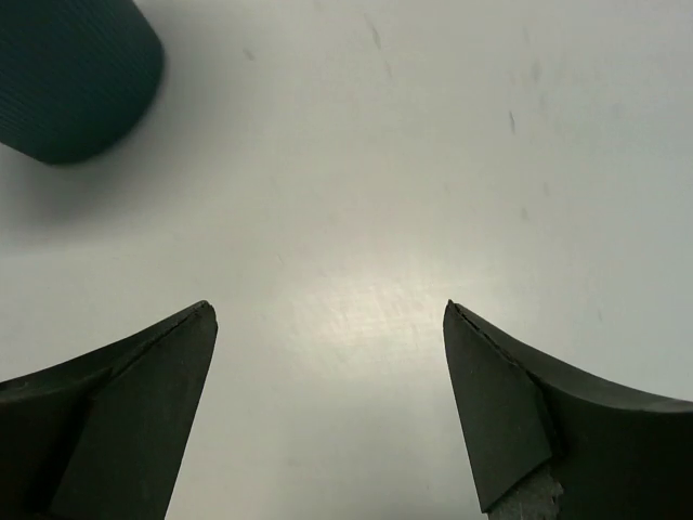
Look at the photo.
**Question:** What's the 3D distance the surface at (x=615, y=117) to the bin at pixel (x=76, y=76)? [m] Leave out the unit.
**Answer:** 0.374

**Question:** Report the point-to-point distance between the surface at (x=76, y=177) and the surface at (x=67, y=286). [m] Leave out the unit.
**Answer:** 0.103

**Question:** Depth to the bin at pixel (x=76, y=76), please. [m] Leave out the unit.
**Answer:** 0.303

